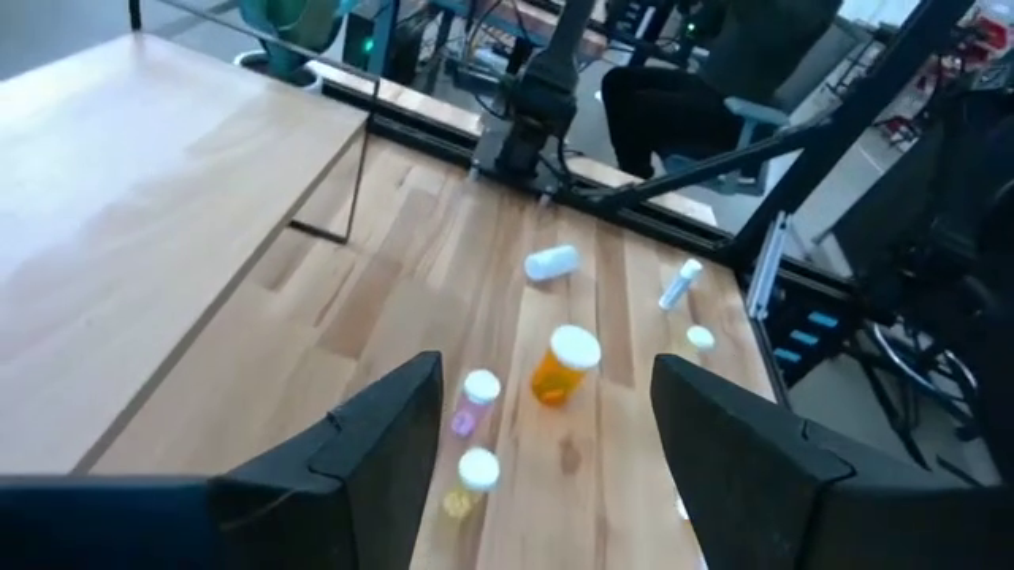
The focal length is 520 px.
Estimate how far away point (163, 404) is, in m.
0.362
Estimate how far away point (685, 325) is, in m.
0.643
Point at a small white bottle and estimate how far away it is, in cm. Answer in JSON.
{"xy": [555, 262], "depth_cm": 60.3}
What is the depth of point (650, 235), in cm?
76.8
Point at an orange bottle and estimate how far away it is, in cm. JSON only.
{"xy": [572, 357], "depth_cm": 44.0}
